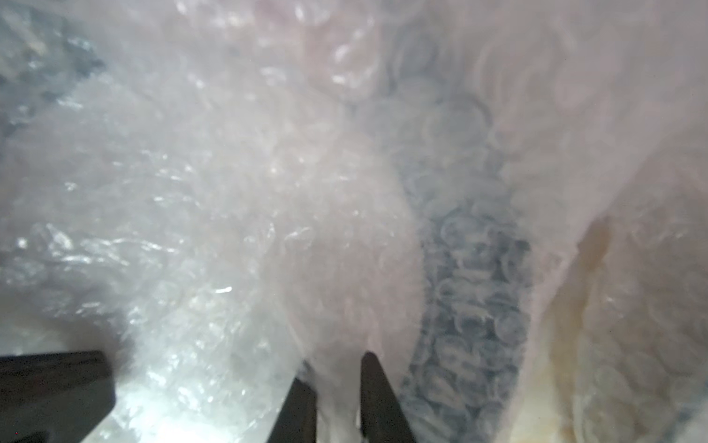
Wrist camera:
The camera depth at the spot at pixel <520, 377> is 126 millimeters.
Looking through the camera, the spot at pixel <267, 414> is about 111 millimeters away.
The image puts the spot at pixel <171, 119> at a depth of 86 millimeters.
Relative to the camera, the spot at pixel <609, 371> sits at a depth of 125 millimeters.
